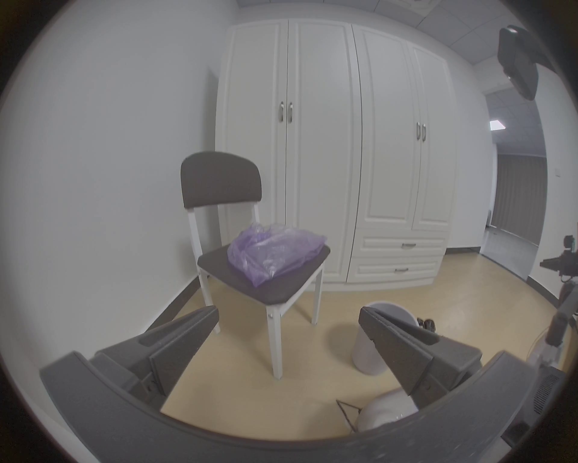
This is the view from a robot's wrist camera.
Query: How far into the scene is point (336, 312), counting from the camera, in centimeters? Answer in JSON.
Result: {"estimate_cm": 81.5}
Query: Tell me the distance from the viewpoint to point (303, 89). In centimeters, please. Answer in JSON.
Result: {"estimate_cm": 63.3}
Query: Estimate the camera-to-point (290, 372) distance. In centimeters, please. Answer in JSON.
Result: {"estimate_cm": 48.7}
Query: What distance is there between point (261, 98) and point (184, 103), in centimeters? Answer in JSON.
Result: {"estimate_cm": 49.8}
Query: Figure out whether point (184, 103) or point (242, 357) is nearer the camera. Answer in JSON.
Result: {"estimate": "point (242, 357)"}
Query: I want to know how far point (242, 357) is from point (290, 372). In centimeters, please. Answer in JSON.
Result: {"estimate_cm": 21.1}
